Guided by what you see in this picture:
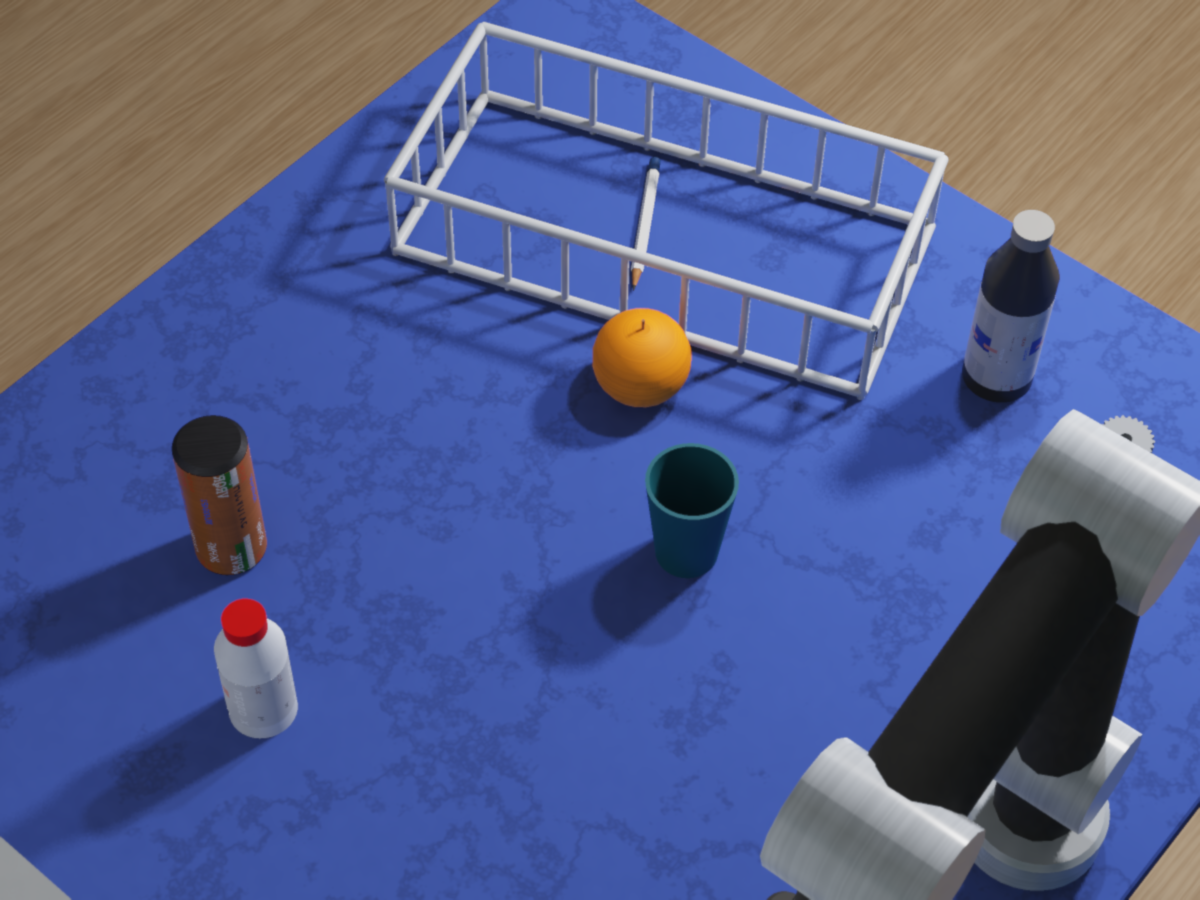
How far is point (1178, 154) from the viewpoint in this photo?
3120 millimetres

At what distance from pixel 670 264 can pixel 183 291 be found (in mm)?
403

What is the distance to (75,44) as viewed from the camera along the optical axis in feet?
10.57

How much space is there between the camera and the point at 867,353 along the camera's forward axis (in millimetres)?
1748

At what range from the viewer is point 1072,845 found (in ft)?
5.03

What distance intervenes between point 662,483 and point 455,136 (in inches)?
17.05

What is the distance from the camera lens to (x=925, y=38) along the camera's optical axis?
324.8 centimetres

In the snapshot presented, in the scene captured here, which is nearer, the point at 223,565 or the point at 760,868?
the point at 760,868

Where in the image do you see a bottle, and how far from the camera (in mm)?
[1012,311], 1707 mm

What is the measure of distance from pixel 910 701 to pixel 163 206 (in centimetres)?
208.4

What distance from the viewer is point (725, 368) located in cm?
181.3

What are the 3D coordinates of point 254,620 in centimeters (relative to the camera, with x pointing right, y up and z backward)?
(-23.0, -11.4, -152.8)

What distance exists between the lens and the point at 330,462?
175.5 centimetres

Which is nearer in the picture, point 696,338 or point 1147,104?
point 696,338

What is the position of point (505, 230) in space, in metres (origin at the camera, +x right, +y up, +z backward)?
(-0.074, 0.172, -1.799)

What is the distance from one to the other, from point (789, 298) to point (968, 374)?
16.5cm

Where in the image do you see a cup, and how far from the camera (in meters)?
(690, 493), 1.691 meters

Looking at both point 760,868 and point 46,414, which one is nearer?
point 760,868

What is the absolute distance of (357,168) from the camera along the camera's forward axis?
6.349 feet
